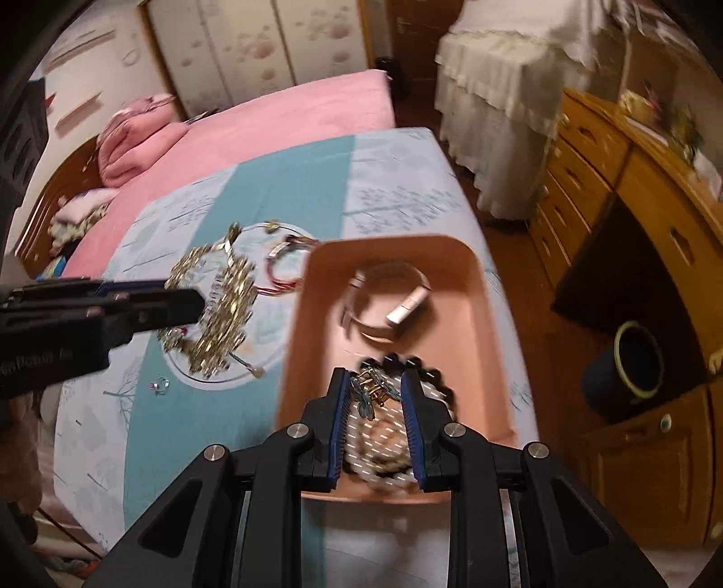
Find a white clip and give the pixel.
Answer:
(370, 388)

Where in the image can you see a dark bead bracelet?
(424, 371)

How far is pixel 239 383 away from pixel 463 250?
20.6 centimetres

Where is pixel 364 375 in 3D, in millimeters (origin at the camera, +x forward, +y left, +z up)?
(180, 6, -42)

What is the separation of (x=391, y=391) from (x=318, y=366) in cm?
5.7

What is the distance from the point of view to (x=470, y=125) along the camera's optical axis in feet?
3.621

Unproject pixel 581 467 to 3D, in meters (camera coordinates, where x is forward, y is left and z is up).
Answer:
(0.595, -0.666, -0.498)

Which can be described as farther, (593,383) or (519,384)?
(593,383)

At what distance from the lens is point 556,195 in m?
0.739

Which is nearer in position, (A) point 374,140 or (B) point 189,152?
(A) point 374,140

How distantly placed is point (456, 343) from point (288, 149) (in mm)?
446

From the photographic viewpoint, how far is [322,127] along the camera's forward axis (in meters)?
0.762

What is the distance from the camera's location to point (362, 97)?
3.041 ft

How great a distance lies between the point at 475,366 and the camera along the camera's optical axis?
0.615 ft

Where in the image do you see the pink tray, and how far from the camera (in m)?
[312,289], 0.202 m

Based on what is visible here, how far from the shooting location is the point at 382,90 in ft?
3.284

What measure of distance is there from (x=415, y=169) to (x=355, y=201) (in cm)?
9.9

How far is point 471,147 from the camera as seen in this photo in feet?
3.929

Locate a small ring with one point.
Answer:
[158,385]

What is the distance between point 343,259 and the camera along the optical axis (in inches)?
8.57

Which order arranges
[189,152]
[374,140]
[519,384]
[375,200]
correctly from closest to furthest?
[519,384], [375,200], [374,140], [189,152]
